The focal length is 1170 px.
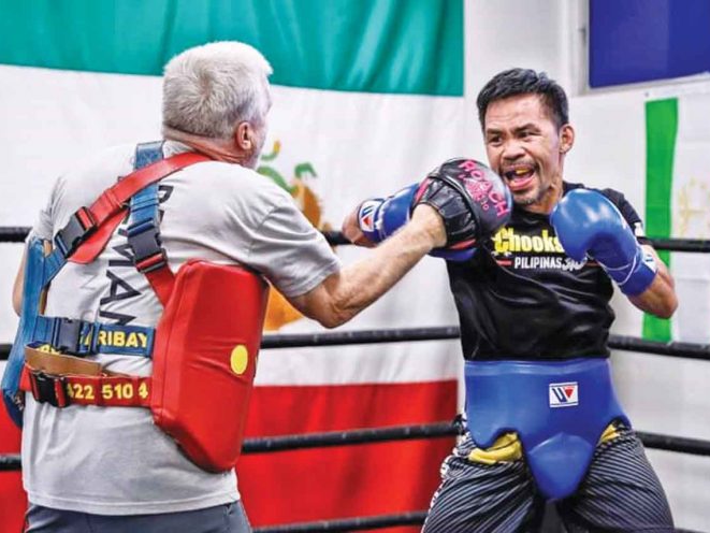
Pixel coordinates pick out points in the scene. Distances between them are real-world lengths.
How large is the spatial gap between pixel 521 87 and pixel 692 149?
0.93m

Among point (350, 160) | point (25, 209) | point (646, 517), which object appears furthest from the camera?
point (350, 160)

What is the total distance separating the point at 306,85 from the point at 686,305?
1.29 metres

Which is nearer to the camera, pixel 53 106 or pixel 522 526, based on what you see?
pixel 522 526

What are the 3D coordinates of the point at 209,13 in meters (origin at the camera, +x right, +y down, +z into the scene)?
(-0.41, -0.72, 3.34)

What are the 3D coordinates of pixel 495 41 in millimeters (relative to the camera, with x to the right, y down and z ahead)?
(454, -727, 3787)

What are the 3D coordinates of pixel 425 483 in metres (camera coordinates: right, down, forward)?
(0.23, 0.70, 3.80)

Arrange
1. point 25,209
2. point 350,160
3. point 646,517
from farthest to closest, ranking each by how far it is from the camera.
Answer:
point 350,160 > point 25,209 > point 646,517

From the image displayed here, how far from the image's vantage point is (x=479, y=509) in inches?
95.4

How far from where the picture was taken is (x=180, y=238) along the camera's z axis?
5.79 feet

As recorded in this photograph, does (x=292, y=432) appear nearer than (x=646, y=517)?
No

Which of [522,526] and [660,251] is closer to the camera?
[522,526]

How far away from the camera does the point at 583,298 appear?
8.29 ft

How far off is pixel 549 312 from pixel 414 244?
0.59 metres

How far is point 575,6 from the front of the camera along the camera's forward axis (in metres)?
3.83

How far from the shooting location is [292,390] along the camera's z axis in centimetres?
353

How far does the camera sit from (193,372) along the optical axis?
1736 millimetres

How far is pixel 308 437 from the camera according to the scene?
127 inches

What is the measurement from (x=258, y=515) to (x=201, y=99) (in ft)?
6.34

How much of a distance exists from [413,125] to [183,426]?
2.15 metres

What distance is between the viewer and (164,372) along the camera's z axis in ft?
5.66

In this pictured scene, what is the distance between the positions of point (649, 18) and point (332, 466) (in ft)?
5.53

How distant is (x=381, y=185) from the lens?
3.66 meters
